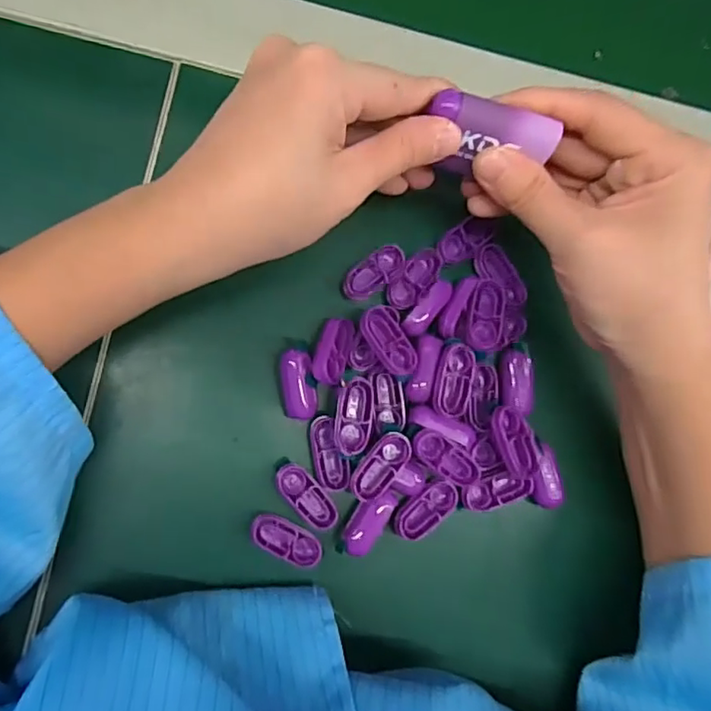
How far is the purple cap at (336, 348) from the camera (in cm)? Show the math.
Opposite edges: (343, 318), (323, 384)
Physical size ≈ 3.2 cm
Apparent size = √((343 - 323)² + (384 - 318)²) = 69 px
Focal length ≈ 570 px
Depth = focal length × physical size / apparent size = 570 × 3.2 / 69 = 26.4 cm
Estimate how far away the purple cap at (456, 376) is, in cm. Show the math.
Opposite edges: (462, 343), (446, 416)
Physical size ≈ 3.5 cm
Apparent size = √((462 - 446)² + (416 - 343)²) = 75 px
Depth = focal length × physical size / apparent size = 570 × 3.5 / 75 = 26.6 cm
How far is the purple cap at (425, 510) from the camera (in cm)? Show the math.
Opposite edges: (395, 534), (455, 486)
Physical size ≈ 3.6 cm
Apparent size = √((455 - 395)² + (534 - 486)²) = 77 px
Depth = focal length × physical size / apparent size = 570 × 3.6 / 77 = 26.6 cm
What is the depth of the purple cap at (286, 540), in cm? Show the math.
Opposite edges: (251, 523), (321, 558)
Physical size ≈ 3.6 cm
Apparent size = √((321 - 251)² + (558 - 523)²) = 78 px
Depth = focal length × physical size / apparent size = 570 × 3.6 / 78 = 26.3 cm
